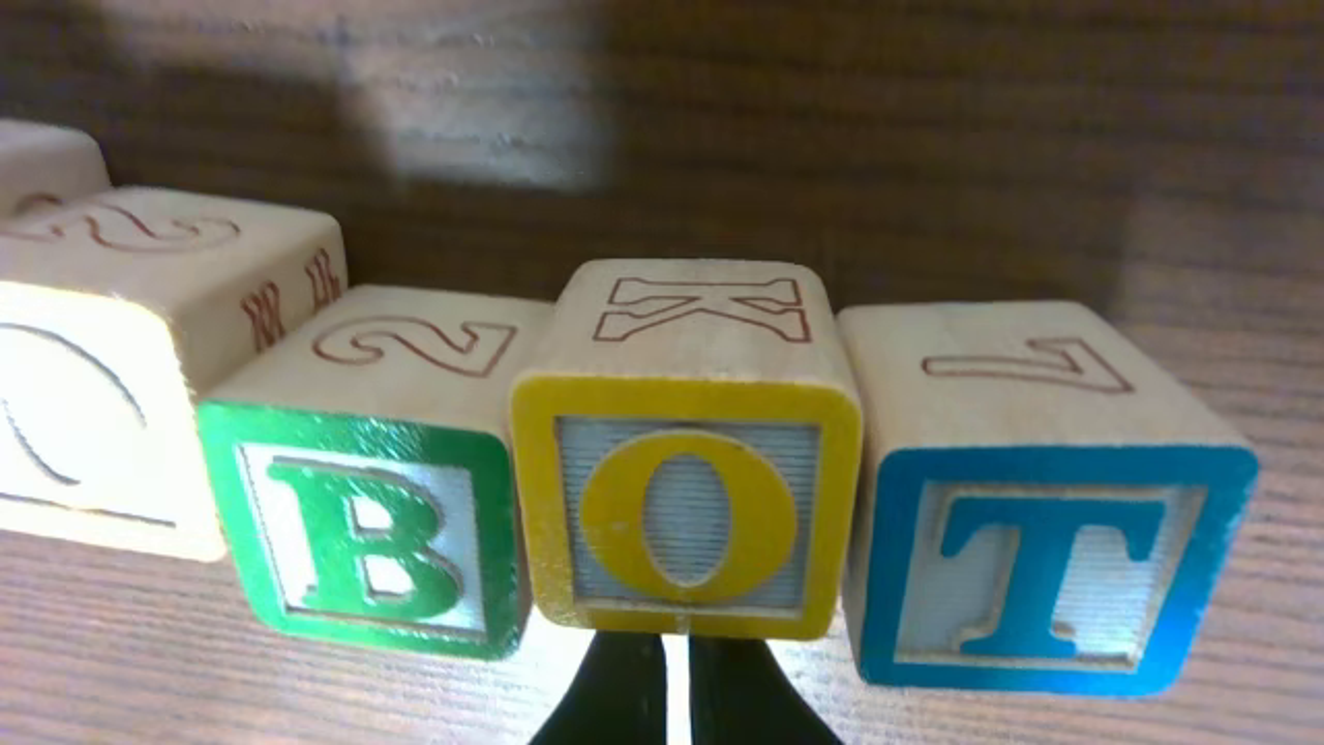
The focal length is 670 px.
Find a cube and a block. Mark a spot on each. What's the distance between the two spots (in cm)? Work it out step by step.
Cube: pixel (158, 280), depth ≈ 6.0 cm
Block: pixel (1056, 489), depth ≈ 5.6 cm
Gap across the image ≈ 8.1 cm
Depth gap = 6.0 - 5.6 = 0.4 cm
Total distance = sqrt(gap across the image^2 + depth gap^2) = sqrt(8.1^2 + 0.4^2) = 8.1 cm
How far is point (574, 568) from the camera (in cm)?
6.3
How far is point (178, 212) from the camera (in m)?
0.075
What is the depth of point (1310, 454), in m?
0.084
